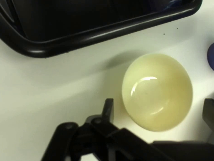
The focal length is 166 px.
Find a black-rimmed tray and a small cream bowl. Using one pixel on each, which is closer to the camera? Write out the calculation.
Black-rimmed tray: at (115, 29), depth: about 17.7 cm
Small cream bowl: at (158, 91), depth: about 20.8 cm
Compare the depths: 17.7 < 20.8
Closer to the camera: black-rimmed tray
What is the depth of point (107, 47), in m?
0.202
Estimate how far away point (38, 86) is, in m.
0.175
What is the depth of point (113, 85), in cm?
19.9
